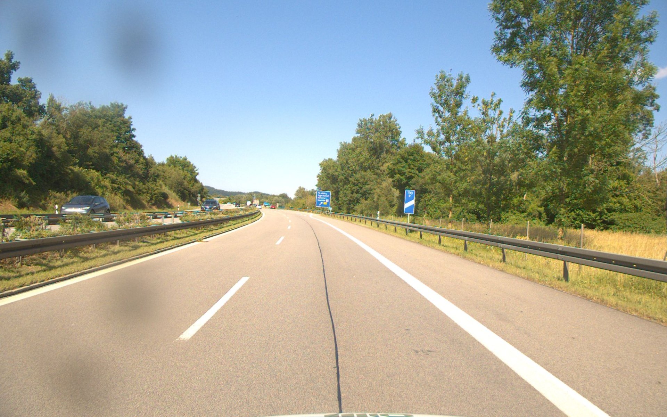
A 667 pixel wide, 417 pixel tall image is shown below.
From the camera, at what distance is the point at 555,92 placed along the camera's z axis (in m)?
24.7

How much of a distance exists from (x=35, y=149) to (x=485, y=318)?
5324cm

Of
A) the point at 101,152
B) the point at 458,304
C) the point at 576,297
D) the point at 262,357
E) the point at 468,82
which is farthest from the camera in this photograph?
the point at 101,152

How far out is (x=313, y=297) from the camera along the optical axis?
9584 millimetres

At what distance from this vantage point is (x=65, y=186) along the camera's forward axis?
5671 cm

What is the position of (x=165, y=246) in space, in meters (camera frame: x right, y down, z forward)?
(-6.27, 1.41, 20.31)

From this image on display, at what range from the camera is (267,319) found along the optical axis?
7740 millimetres

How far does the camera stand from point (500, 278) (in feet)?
39.9

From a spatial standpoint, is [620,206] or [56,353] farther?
[620,206]

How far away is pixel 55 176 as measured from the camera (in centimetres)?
5472

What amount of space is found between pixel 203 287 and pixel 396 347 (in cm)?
560

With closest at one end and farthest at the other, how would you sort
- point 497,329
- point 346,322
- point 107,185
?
point 497,329 → point 346,322 → point 107,185

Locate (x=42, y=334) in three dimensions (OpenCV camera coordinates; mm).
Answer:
(-3642, 1507, 6884)

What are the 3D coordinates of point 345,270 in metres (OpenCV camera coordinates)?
(0.15, 1.52, 13.67)

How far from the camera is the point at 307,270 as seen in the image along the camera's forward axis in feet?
44.8

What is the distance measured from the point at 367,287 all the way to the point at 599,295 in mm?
4108

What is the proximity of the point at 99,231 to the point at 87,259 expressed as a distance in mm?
1925

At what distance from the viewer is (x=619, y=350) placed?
6.04 meters

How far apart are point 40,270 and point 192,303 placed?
15.5 ft

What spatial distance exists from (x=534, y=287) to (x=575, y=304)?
2135 millimetres

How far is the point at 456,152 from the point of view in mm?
46846

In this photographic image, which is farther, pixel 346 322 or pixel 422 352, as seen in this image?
pixel 346 322

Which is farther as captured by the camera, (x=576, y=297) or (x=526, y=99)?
(x=526, y=99)
